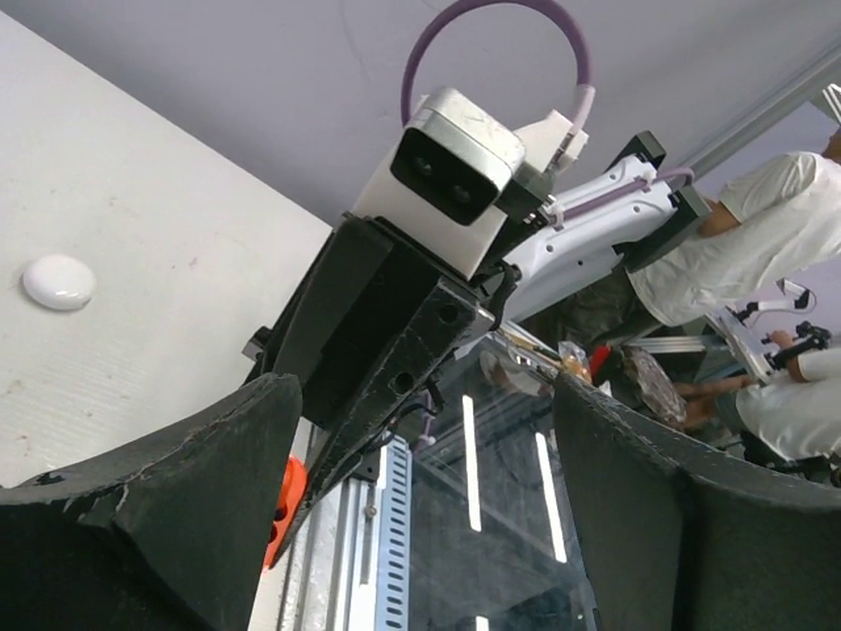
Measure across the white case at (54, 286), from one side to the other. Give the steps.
True size ≈ 4.9 cm
Edges: (44, 308), (70, 256)
Size in the image = sqrt((70 - 44)^2 + (308 - 256)^2) = 58 px
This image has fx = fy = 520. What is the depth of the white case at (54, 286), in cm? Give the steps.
Distance from the camera = focal length * true size / size in the image = 520 * 4.9 / 58 = 43.9 cm
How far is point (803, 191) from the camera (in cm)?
147.8
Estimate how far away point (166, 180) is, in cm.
57.3
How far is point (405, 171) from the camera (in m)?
0.199
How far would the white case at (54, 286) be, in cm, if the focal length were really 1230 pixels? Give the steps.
Distance from the camera = focal length * true size / size in the image = 1230 * 4.9 / 58 = 103.9 cm
